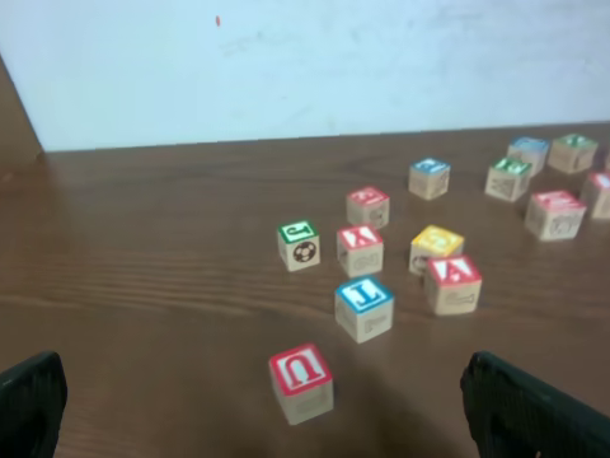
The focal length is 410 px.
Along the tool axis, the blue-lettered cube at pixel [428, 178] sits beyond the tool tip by 323 millimetres.
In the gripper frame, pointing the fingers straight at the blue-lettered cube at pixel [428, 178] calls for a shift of 168 millimetres to the right and 64 millimetres down.
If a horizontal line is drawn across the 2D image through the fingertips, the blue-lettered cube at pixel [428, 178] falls above it.
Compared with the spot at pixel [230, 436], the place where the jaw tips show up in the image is higher.
